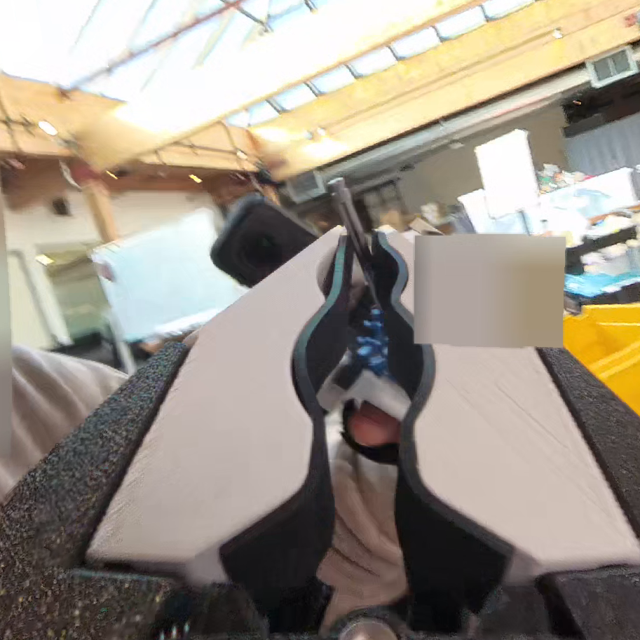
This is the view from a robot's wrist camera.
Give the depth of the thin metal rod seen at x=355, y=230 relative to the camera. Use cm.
It's roughly 13.6 cm from the lens.
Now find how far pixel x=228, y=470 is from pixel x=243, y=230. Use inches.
About 8.7 in apart.
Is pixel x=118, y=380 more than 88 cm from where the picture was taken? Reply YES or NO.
NO
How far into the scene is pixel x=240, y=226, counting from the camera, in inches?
I'd say 11.2 in.
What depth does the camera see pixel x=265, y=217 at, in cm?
28.6 cm, roughly.
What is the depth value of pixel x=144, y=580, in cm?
That's 6.5 cm.
